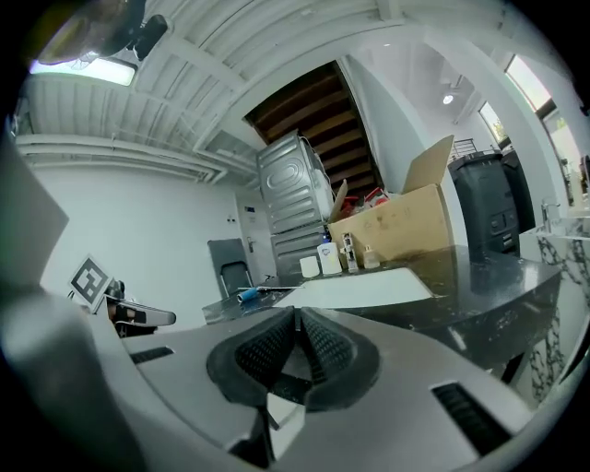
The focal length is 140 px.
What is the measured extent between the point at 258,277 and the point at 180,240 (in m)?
1.68

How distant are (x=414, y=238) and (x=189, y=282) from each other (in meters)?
2.49

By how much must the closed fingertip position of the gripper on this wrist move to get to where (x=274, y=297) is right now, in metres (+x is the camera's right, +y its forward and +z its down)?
(-0.077, 0.377, 0.169)

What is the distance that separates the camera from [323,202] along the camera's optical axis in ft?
3.41

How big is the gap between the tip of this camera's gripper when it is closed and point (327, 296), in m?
0.33

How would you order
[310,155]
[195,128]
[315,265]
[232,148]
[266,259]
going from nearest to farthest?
[315,265] < [310,155] < [195,128] < [232,148] < [266,259]

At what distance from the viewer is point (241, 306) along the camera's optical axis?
0.44m

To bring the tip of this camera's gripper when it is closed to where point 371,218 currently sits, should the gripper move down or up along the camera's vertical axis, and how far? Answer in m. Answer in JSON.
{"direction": "up", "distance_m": 0.134}

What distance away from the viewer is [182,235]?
176.3cm

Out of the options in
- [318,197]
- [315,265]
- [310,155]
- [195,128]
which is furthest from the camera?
[195,128]

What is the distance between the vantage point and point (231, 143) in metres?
1.94

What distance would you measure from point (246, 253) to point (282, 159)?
2.13 meters

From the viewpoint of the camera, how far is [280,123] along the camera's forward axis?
1.61 metres

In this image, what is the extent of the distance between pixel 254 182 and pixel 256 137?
1384 mm

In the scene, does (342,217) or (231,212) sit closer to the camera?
(342,217)

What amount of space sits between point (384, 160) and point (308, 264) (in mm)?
1957

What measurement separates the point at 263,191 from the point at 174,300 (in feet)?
6.21

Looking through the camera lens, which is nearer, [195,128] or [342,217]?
[342,217]

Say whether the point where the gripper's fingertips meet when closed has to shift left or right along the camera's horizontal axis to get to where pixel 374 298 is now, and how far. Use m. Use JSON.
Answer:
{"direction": "right", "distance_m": 0.194}

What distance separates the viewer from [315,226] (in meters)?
1.03

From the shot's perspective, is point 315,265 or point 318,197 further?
point 318,197

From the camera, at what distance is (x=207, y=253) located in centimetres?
205.9

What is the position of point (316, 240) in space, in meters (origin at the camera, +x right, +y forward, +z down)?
(0.144, 1.027, 0.025)

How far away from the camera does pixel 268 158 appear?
3.926 ft

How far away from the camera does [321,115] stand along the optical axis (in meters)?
1.48

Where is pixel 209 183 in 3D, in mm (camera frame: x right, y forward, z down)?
(-1688, 2338, -1022)

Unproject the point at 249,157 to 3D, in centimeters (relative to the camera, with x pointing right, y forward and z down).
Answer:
(-89.8, 233.2, -149.6)
